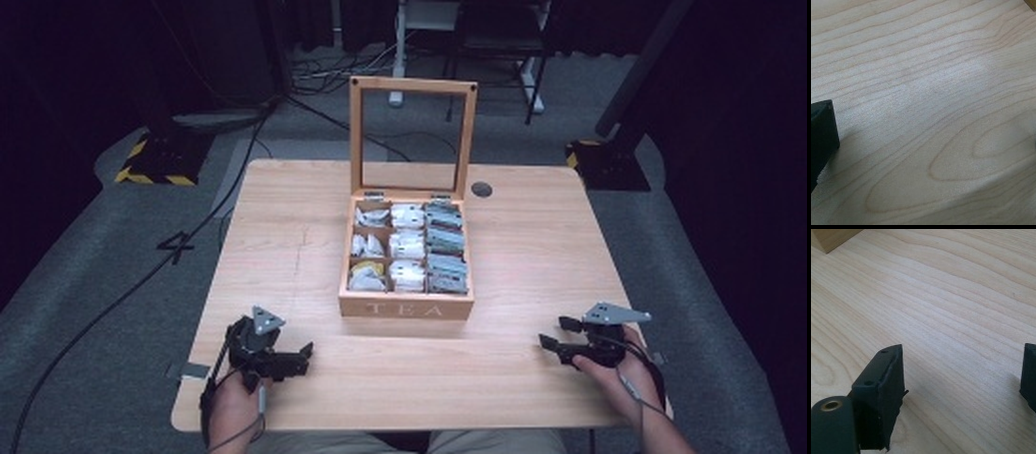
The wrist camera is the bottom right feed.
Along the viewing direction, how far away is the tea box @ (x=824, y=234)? 0.174 m.
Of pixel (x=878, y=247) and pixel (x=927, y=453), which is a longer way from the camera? Pixel (x=878, y=247).
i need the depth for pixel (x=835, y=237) 0.181 m.
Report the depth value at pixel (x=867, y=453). 0.100 m.
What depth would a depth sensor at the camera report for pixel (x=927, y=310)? 0.138 m.
